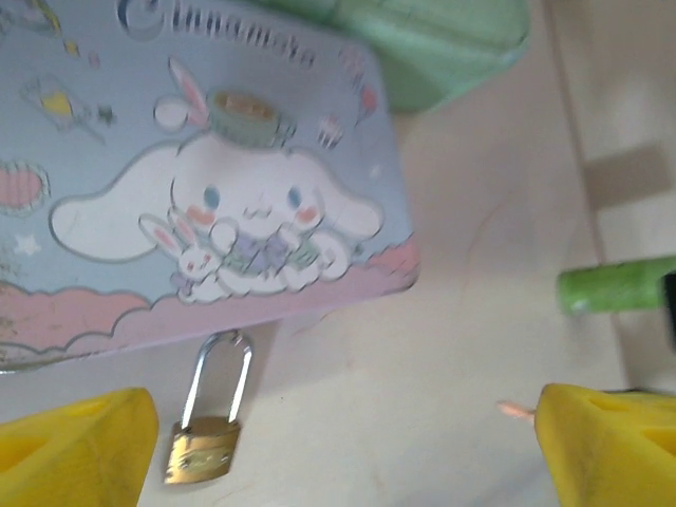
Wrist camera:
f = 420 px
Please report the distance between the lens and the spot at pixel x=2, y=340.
4.1in.
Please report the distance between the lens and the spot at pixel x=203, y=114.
5.9in.
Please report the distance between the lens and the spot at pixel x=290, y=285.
6.3in.
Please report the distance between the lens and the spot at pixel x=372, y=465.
10.1in.
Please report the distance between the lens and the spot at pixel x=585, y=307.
17.3in.
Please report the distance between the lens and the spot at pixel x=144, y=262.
5.0in.
